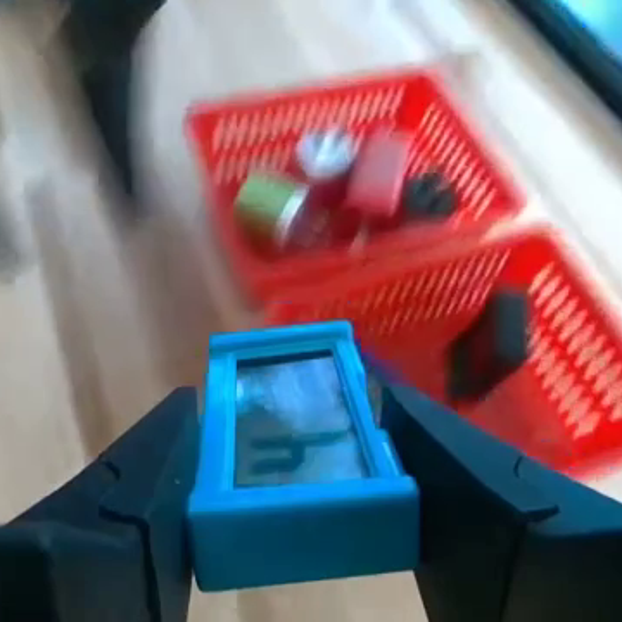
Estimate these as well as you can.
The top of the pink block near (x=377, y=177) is 2 in above the table.
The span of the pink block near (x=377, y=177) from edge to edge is 1 in.
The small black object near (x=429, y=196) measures 1 in across.
